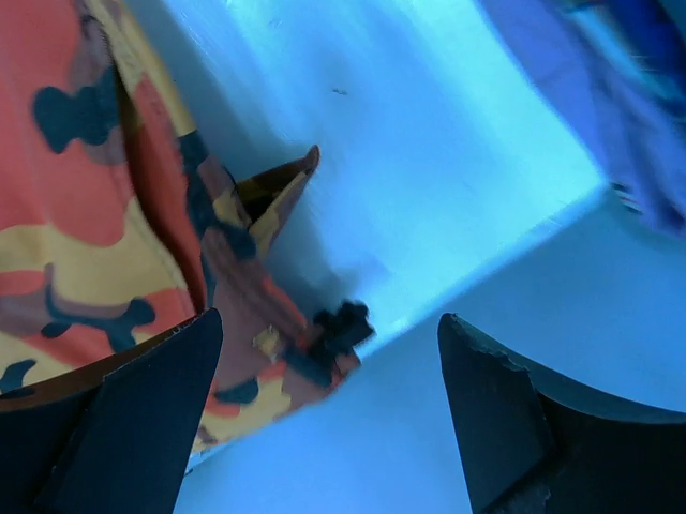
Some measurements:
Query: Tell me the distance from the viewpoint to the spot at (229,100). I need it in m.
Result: I'd estimate 0.184 m.
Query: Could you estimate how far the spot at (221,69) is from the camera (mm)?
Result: 177 mm or so.
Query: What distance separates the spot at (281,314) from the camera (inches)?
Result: It's roughly 7.8 in from the lens.
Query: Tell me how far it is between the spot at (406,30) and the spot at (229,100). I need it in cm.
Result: About 8.1 cm.
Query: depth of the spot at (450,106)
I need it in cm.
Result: 19.1 cm.
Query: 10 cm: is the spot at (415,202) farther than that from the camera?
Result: yes
